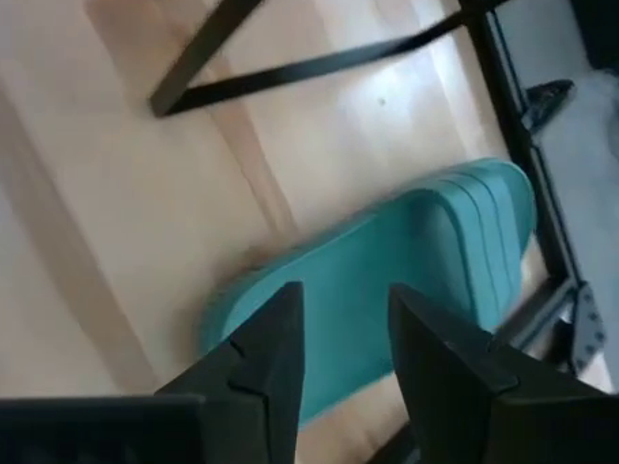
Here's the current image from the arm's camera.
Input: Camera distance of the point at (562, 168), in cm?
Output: 203.8 centimeters.
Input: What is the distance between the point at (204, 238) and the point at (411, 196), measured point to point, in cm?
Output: 11.8 centimeters.
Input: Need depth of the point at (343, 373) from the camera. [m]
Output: 0.243 meters.
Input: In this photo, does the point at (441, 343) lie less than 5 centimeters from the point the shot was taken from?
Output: No.
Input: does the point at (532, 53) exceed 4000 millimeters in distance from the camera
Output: No.
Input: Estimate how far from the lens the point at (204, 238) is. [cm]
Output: 23.1 centimeters.
